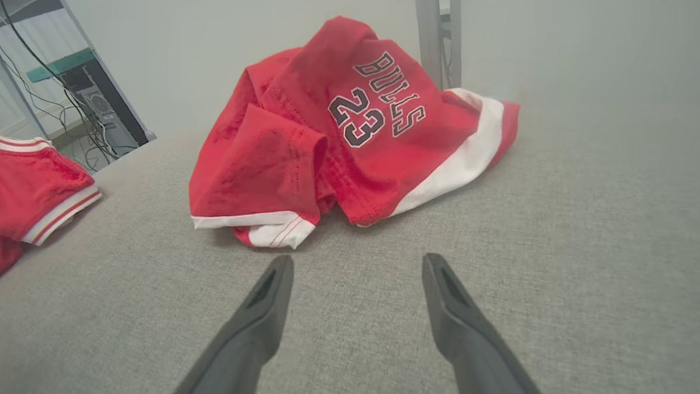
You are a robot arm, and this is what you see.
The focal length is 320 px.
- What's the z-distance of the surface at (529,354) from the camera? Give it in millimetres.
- It's roughly 132 millimetres from the lens.
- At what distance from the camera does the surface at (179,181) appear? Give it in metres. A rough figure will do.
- Its depth is about 0.35 metres.
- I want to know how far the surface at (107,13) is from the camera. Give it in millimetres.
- The camera is 811 millimetres from the surface at (107,13).
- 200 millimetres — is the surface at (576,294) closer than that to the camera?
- Yep
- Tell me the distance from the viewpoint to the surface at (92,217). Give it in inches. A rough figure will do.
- It's about 13 inches away.
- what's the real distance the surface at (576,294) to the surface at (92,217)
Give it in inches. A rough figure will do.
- Approximately 17 inches.
